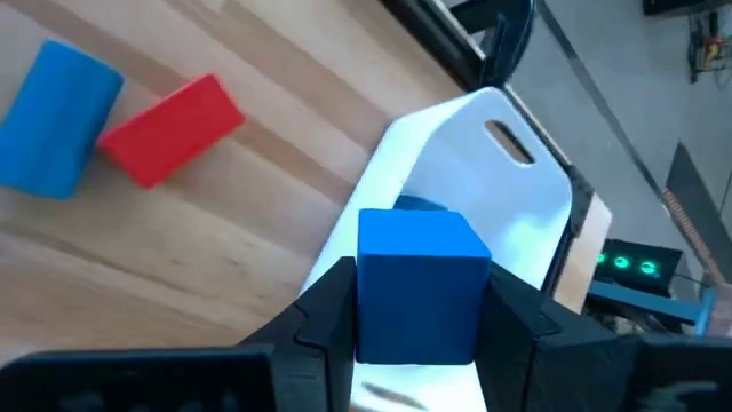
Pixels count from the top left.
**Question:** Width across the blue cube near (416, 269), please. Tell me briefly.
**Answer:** Width-wise, the blue cube near (416, 269) comes in at 1.1 inches.

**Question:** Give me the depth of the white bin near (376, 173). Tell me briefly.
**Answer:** Seen from the camera, the white bin near (376, 173) lies at a depth of 10.0 inches.

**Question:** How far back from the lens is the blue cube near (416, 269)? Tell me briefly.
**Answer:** The distance between the lens and the blue cube near (416, 269) is 3.3 inches.

